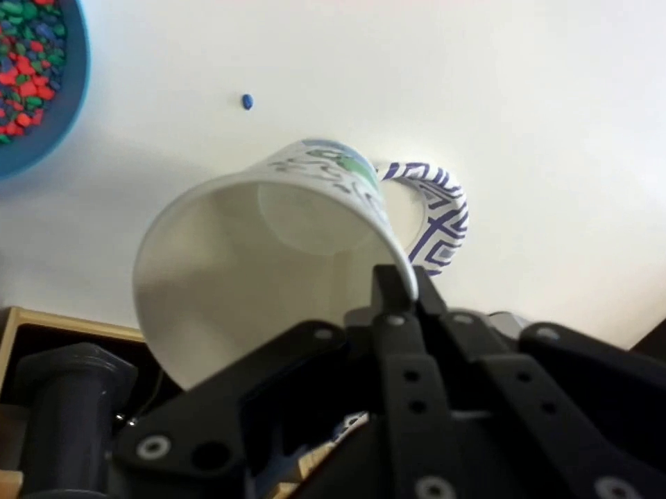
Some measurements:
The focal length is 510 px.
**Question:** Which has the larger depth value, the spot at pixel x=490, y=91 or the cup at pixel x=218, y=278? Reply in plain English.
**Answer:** The spot at pixel x=490, y=91 is more distant.

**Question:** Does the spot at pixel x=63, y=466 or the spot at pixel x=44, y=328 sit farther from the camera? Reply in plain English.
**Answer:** The spot at pixel x=44, y=328 is deeper.

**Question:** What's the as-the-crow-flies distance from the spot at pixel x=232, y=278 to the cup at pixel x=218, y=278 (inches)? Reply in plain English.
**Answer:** 0.3 in

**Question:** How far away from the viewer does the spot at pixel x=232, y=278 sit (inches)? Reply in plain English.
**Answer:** About 7.6 in.

